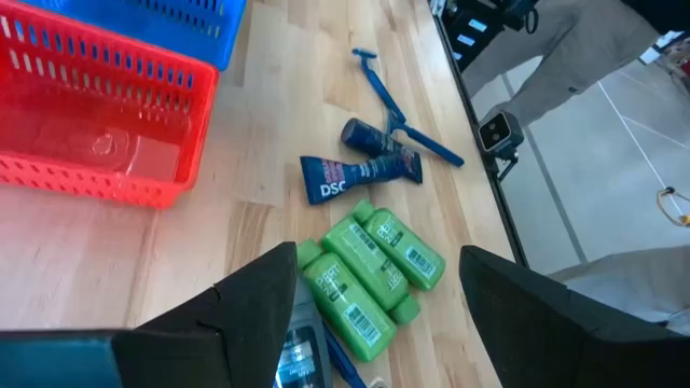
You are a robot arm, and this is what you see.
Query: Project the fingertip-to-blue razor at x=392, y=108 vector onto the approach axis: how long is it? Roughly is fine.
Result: 295mm
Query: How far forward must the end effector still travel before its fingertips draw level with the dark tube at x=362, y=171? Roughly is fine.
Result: 195mm
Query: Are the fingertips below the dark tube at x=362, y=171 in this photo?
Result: yes
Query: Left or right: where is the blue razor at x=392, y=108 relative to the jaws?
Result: right
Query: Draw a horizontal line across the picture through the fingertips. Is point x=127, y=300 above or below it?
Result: below
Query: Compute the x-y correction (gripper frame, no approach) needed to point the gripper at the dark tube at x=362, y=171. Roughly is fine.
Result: 2mm to the right, 27mm down
